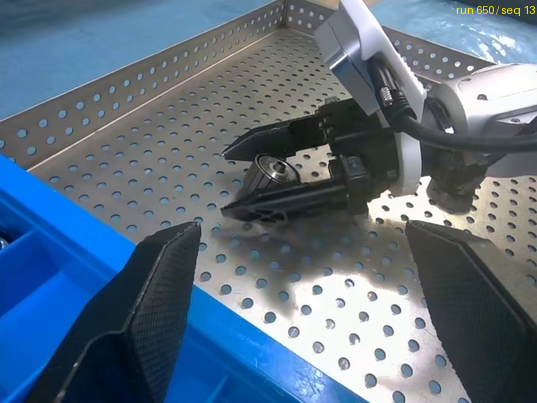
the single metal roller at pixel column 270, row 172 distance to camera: 20.8 centimeters.
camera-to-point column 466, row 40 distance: 49.5 centimeters.
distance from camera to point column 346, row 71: 14.7 centimeters.
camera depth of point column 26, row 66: 31.0 centimeters.
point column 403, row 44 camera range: 38.7 centimeters.
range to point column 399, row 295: 19.5 centimeters.
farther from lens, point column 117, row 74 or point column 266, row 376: Point column 117, row 74.
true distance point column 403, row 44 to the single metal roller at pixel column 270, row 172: 29.5 centimeters.
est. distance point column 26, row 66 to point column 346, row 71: 32.2 centimeters.
